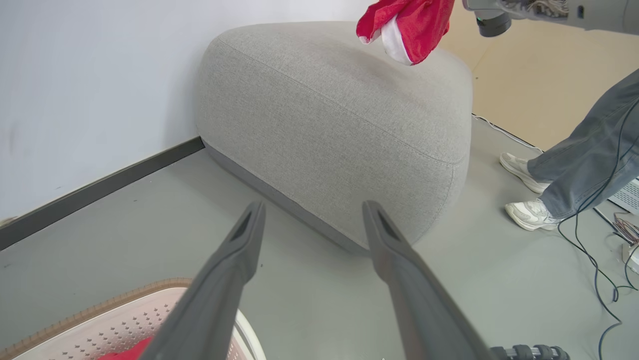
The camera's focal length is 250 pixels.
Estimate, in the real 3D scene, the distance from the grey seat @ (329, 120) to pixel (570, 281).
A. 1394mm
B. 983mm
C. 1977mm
B. 983mm
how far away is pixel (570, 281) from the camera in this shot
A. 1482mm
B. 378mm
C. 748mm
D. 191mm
C. 748mm
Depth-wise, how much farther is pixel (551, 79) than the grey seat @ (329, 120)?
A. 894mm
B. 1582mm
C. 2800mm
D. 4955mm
A. 894mm
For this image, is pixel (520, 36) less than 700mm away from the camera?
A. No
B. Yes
A. No
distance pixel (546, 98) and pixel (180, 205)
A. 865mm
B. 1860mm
B. 1860mm
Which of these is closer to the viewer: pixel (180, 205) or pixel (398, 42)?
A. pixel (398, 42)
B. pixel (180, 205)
A. pixel (398, 42)
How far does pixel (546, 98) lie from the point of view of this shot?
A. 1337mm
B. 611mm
A. 1337mm
